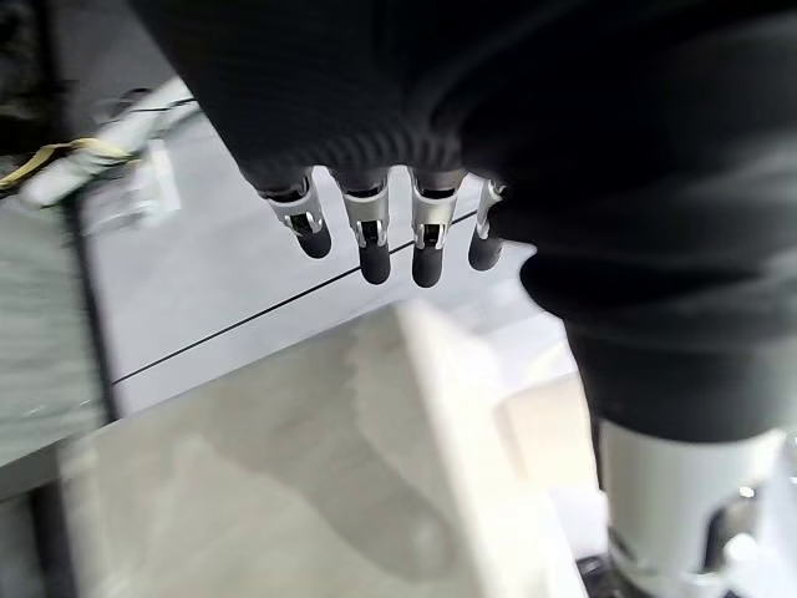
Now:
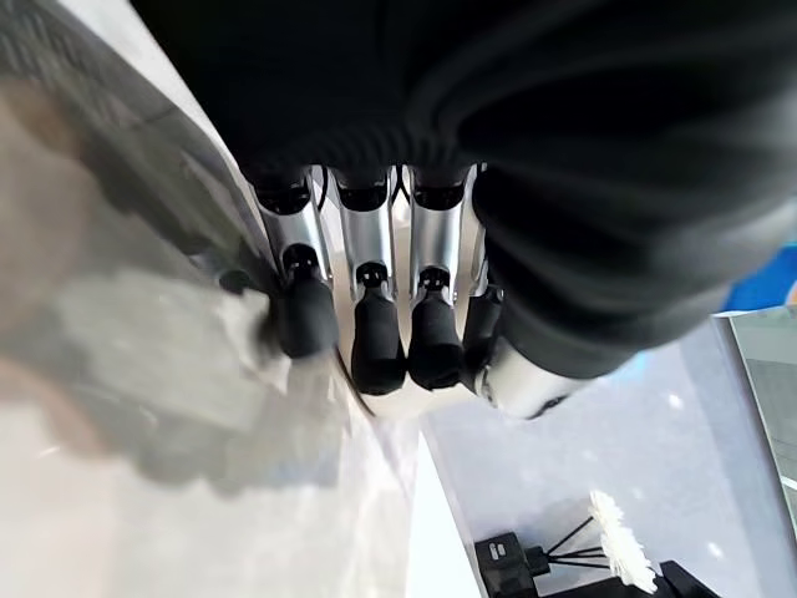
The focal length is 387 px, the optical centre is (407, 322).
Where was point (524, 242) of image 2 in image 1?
on the gripper
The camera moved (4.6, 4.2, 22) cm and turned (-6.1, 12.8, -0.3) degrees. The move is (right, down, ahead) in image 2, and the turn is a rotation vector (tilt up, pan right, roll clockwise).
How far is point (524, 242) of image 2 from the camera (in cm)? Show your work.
Same point in image 1: it moves with the camera, so can't triangulate
Estimated depth ≈ 6.4 cm
